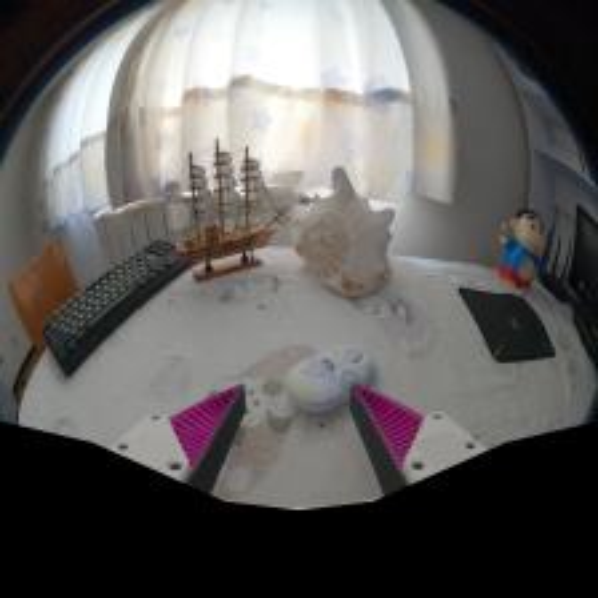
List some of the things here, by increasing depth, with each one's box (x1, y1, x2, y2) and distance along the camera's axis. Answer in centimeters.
white conch shell: [294, 168, 395, 296], 35.3 cm
wooden model sailing ship: [174, 139, 288, 283], 37.2 cm
white radiator: [93, 187, 296, 267], 67.5 cm

